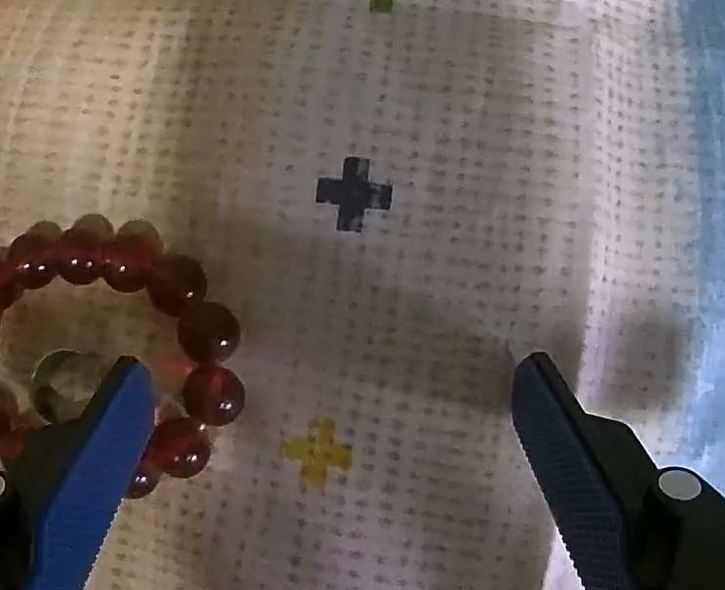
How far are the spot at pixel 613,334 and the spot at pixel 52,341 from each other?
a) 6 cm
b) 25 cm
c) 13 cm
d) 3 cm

c

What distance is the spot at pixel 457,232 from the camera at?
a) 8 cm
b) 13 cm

b

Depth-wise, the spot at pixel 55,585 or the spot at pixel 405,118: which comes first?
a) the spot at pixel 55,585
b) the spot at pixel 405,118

a

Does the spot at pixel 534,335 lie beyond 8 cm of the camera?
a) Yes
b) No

a

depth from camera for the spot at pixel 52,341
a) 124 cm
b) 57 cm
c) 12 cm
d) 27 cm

c

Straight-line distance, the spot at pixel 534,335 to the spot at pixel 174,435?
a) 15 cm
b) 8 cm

b

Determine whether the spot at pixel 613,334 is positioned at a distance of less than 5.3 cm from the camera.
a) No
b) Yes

a

